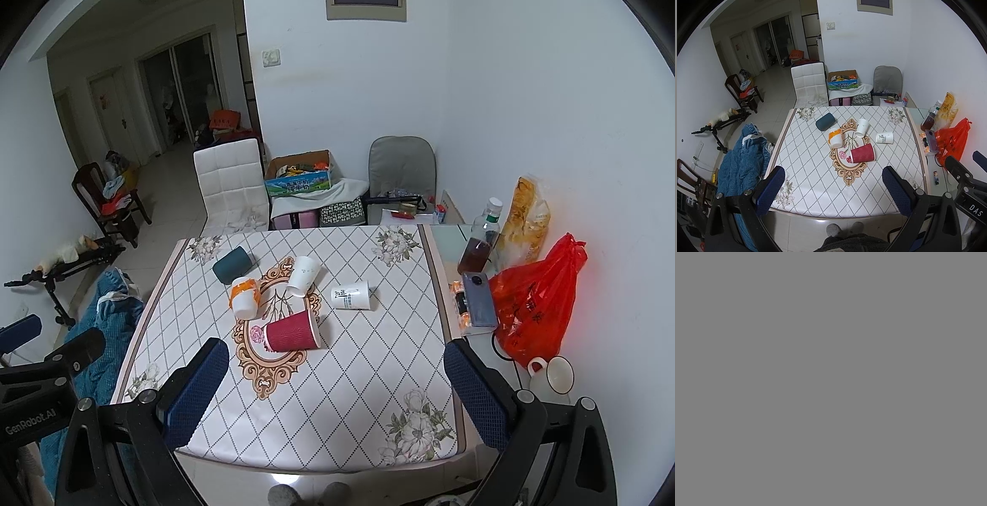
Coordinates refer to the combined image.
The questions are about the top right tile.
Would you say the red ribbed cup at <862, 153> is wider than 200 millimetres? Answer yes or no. no
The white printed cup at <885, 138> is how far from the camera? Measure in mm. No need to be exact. Approximately 587 millimetres.
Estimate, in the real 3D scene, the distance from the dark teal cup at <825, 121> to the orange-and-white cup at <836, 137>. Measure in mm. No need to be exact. About 135 millimetres.
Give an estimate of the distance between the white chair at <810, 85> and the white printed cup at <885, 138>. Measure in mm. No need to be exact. Close to 1130 millimetres.
